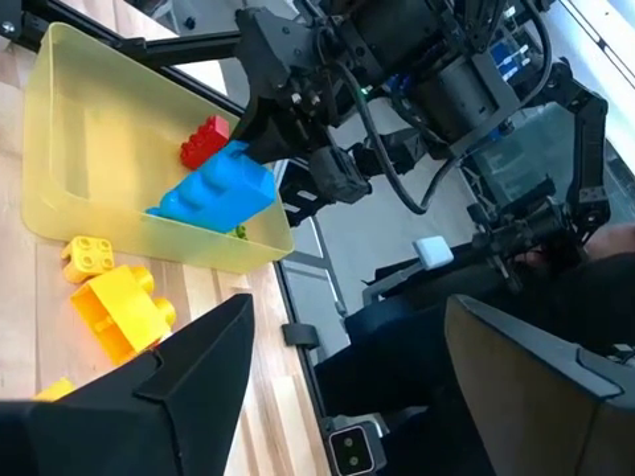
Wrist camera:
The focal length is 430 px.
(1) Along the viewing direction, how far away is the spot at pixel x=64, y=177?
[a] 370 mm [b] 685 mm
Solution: [a]
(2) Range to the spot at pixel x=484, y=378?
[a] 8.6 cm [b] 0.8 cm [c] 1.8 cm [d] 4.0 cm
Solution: [a]
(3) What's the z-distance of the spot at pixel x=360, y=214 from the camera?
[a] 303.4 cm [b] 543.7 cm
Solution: [a]
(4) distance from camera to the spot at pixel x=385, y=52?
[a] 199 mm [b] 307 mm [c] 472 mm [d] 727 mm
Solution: [b]
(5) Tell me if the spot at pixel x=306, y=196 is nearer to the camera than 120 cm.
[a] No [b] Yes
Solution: [b]
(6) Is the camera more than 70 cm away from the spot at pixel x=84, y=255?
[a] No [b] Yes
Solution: [a]
